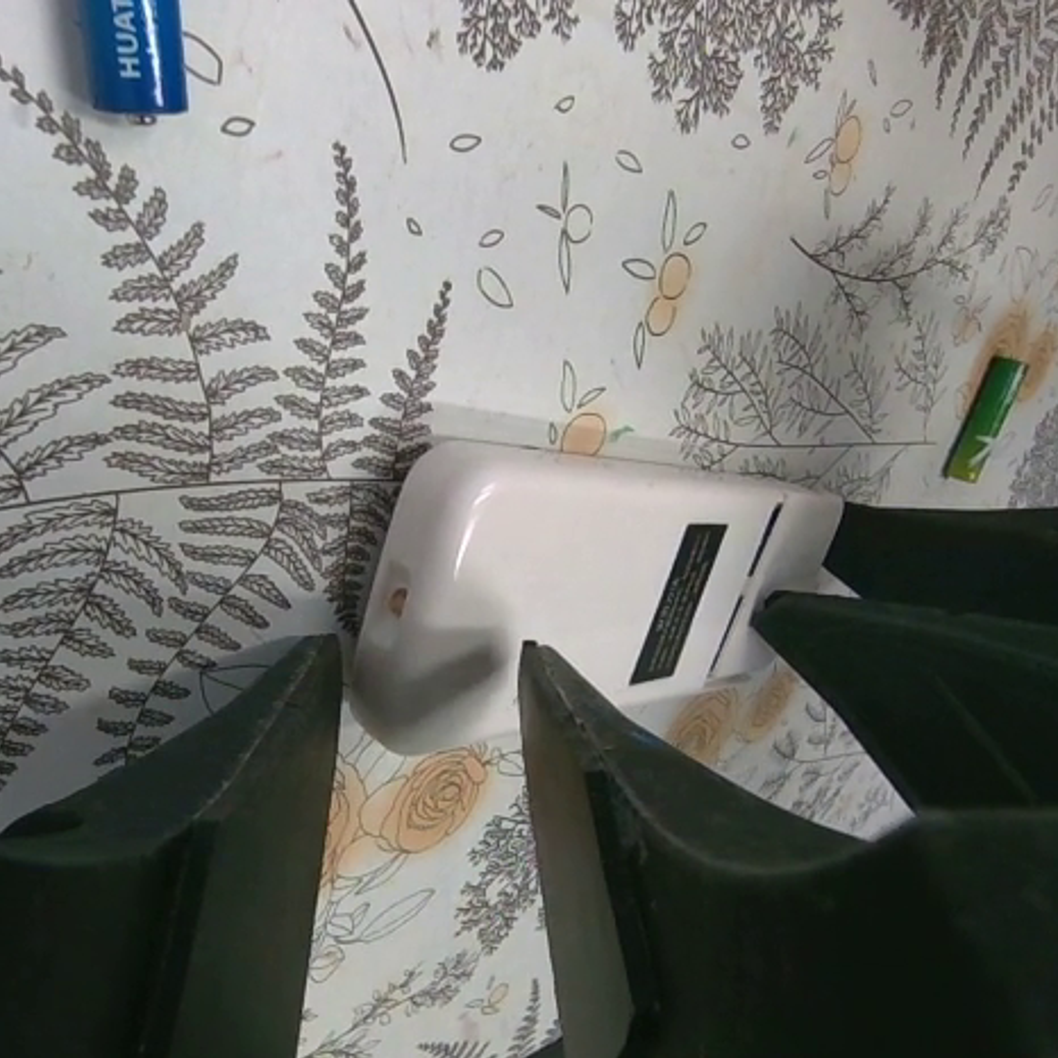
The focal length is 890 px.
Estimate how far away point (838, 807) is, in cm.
38.7
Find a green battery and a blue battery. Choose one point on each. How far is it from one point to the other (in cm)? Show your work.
Green battery: at (1002, 384), depth ≈ 29.8 cm
Blue battery: at (132, 35), depth ≈ 9.0 cm
Offset across the image ≈ 22.3 cm
Depth offset = 29.8 - 9.0 = 20.8 cm
Distance = √(offset across the image² + depth offset²) = √(22.3² + 20.8²) = 30.5 cm
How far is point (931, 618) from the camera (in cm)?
19.0
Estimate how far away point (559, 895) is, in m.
0.101
